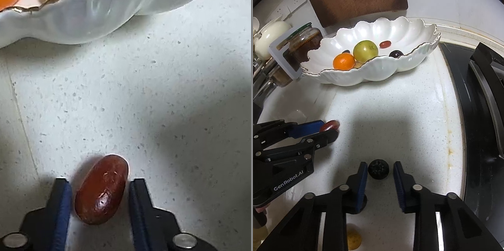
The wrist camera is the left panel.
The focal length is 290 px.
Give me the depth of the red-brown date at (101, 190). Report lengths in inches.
about 4.5 inches
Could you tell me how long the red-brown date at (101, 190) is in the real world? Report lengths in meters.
about 0.032 meters
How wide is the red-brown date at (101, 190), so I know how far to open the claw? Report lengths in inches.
about 0.7 inches
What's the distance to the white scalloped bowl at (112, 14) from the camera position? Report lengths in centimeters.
about 10.9 centimeters
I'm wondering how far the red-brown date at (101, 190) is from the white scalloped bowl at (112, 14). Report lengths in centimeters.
about 7.1 centimeters
